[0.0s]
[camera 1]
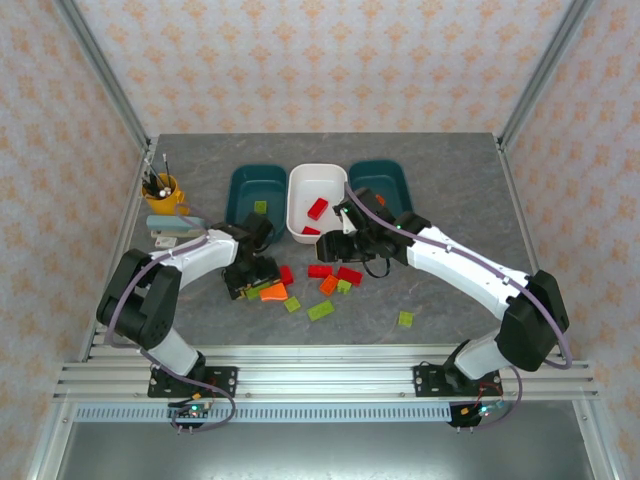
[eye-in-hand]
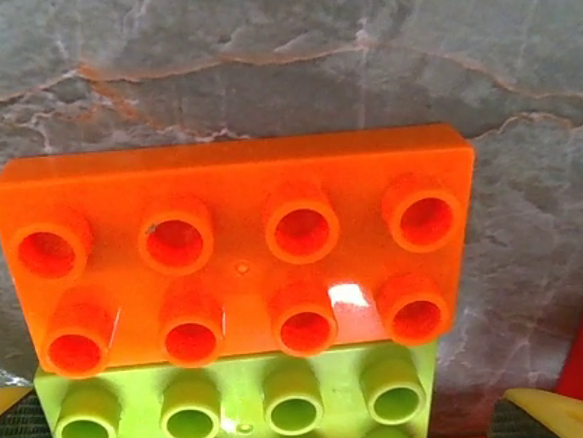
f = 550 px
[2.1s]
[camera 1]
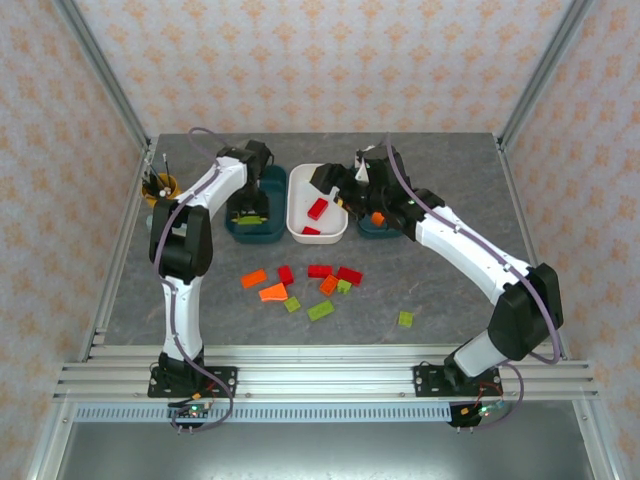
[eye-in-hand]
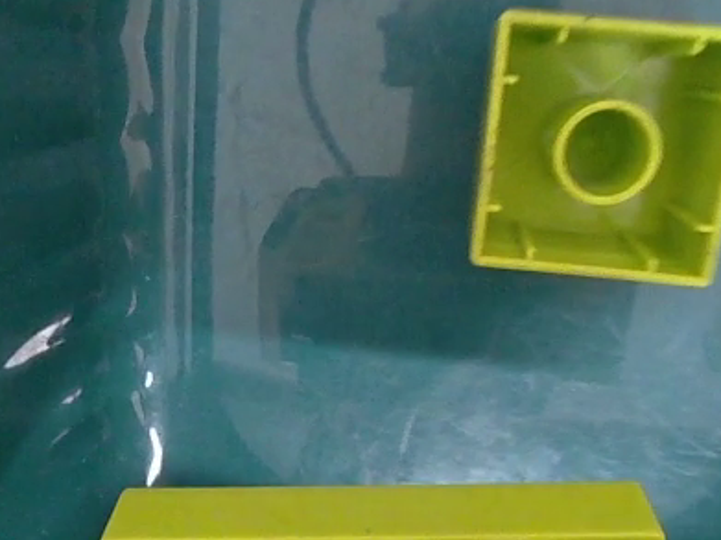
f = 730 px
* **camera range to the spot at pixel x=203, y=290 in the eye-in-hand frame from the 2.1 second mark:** 12.8cm
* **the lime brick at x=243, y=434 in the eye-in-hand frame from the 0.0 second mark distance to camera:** 9.4cm
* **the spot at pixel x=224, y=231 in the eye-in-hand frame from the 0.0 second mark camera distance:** 7.3cm
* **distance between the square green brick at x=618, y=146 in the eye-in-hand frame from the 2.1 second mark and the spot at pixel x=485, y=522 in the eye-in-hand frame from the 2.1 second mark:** 5.8cm
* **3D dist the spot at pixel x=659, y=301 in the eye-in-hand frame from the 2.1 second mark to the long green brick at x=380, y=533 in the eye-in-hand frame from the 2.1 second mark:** 6.8cm
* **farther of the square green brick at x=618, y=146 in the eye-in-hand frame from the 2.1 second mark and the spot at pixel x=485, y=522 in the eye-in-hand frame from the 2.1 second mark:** the square green brick at x=618, y=146 in the eye-in-hand frame from the 2.1 second mark
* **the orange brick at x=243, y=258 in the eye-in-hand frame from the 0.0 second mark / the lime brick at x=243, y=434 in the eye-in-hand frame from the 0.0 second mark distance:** 3.6cm
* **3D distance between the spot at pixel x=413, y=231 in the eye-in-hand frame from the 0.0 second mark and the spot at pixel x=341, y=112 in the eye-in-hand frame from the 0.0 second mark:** 1.9cm
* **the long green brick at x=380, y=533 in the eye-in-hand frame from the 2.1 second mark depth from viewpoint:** 7.6cm
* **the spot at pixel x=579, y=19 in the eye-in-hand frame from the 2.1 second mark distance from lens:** 8.8cm
